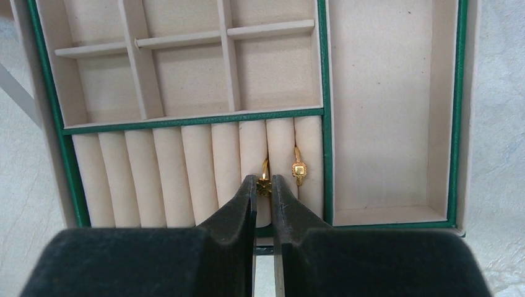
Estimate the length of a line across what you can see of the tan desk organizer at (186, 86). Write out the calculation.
Real size: about 22.1 cm
Edges: (42, 116), (471, 116)
Size in pixels = 471 - 42 = 429 px
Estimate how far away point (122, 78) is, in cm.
15.6
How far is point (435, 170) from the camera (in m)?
0.149
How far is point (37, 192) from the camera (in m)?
0.222
